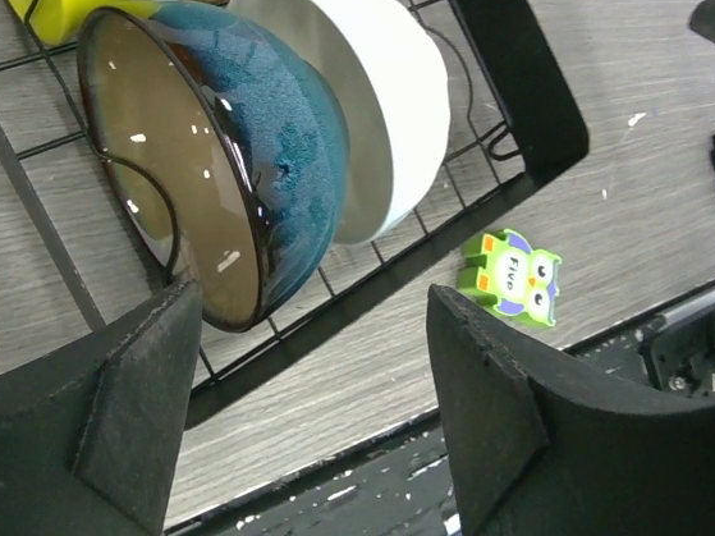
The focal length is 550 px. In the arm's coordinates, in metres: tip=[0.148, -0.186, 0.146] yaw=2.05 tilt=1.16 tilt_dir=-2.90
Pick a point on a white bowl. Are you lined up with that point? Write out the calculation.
White bowl: at (334, 17)
Spot straight below the gripper: (259, 309)
Gap right in the picture ~ 0.014 m
Gap up in the picture ~ 0.096 m
Picture right, in the arm's axes = (cos(yaw), sin(yaw)) = (cos(2.05), sin(2.05)) = (-0.461, 0.887)
Picture up, in the arm's axes = (-sin(yaw), cos(yaw)) = (-0.887, -0.461)
Move = gap right * picture right + gap up * picture up = 0.014 * (-0.461, 0.887) + 0.096 * (-0.887, -0.461) = (-0.092, -0.032) m
Goal = tip + move = (0.148, -0.186) + (-0.092, -0.032) = (0.056, -0.218) m
Distance to move = sqrt((-0.092)**2 + (-0.032)**2) = 0.097 m
Lined up (within 0.02 m)? 0.097 >= 0.02, so no
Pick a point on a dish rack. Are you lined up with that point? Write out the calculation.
Dish rack: at (537, 120)
Spot straight below the gripper: (259, 309)
Gap right in the picture ~ 0.197 m
Gap up in the picture ~ 0.125 m
Picture right, in the arm's axes = (cos(yaw), sin(yaw)) = (cos(2.05), sin(2.05)) = (-0.461, 0.887)
Picture up, in the arm's axes = (-sin(yaw), cos(yaw)) = (-0.887, -0.461)
Move = gap right * picture right + gap up * picture up = 0.197 * (-0.461, 0.887) + 0.125 * (-0.887, -0.461) = (-0.202, 0.117) m
Goal = tip + move = (0.148, -0.186) + (-0.202, 0.117) = (-0.054, -0.069) m
Distance to move = sqrt((-0.202)**2 + 0.117**2) = 0.233 m
Lined up (within 0.02 m)? 0.233 >= 0.02, so no
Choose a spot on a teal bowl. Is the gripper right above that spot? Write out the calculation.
Teal bowl: at (214, 110)
Spot straight below the gripper: (259, 309)
Gap right in the picture ~ -0.028 m
Gap up in the picture ~ 0.050 m
Picture right, in the arm's axes = (cos(yaw), sin(yaw)) = (cos(2.05), sin(2.05)) = (-0.461, 0.887)
Picture up, in the arm's axes = (-sin(yaw), cos(yaw)) = (-0.887, -0.461)
Move = gap right * picture right + gap up * picture up = -0.028 * (-0.461, 0.887) + 0.050 * (-0.887, -0.461) = (-0.031, -0.048) m
Goal = tip + move = (0.148, -0.186) + (-0.031, -0.048) = (0.117, -0.234) m
Distance to move = sqrt((-0.031)**2 + (-0.048)**2) = 0.057 m
Lined up (within 0.02 m)? 0.057 >= 0.02, so no
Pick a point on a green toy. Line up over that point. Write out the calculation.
Green toy: at (507, 279)
Spot straight below the gripper: (259, 309)
Gap right in the picture ~ 0.195 m
Gap up in the picture ~ 0.033 m
Picture right, in the arm's axes = (cos(yaw), sin(yaw)) = (cos(2.05), sin(2.05)) = (-0.461, 0.887)
Picture up, in the arm's axes = (-sin(yaw), cos(yaw)) = (-0.887, -0.461)
Move = gap right * picture right + gap up * picture up = 0.195 * (-0.461, 0.887) + 0.033 * (-0.887, -0.461) = (-0.119, 0.158) m
Goal = tip + move = (0.148, -0.186) + (-0.119, 0.158) = (0.029, -0.028) m
Distance to move = sqrt((-0.119)**2 + 0.158**2) = 0.198 m
Lined up before the move (within 0.02 m)? 0.198 >= 0.02, so no
